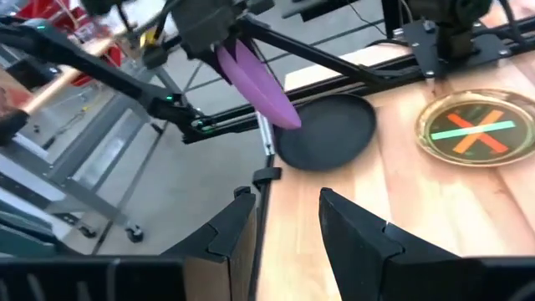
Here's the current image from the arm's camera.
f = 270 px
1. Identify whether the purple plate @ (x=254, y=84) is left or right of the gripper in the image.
Left
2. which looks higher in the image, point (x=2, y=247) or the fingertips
The fingertips
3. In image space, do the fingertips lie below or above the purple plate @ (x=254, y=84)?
Below
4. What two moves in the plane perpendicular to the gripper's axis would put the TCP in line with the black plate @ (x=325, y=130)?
Right: 10.9 cm / down: 9.1 cm
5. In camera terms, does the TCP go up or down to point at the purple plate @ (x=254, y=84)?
Up
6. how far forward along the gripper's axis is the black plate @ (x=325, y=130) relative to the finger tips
42.2 cm
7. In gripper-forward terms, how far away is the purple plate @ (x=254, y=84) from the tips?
29.0 cm
